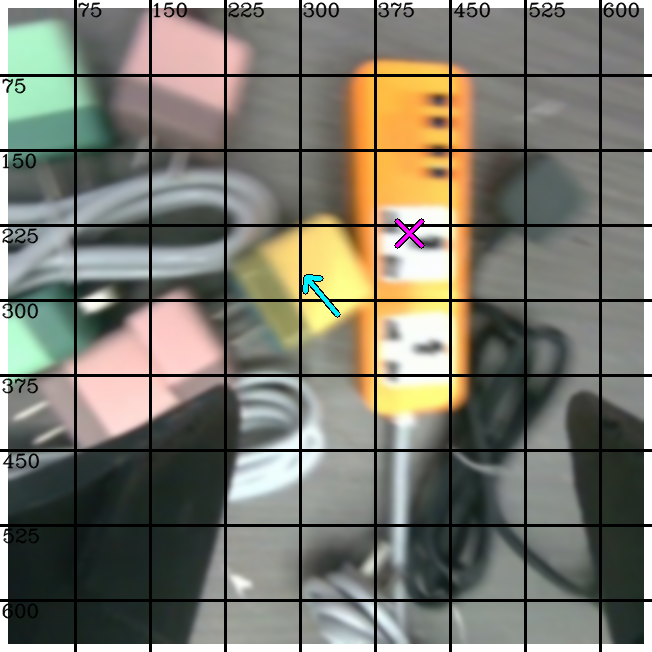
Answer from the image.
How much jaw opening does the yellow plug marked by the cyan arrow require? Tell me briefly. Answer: I'd estimate 4.7 centimetres.
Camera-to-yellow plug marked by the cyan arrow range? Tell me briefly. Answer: The depth is 23.2 centimetres.
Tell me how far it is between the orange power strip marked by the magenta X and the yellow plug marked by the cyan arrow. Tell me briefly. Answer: Best guess: 5.3 centimetres.
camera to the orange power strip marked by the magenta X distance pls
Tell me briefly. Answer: Estimated at 25.6 centimetres.
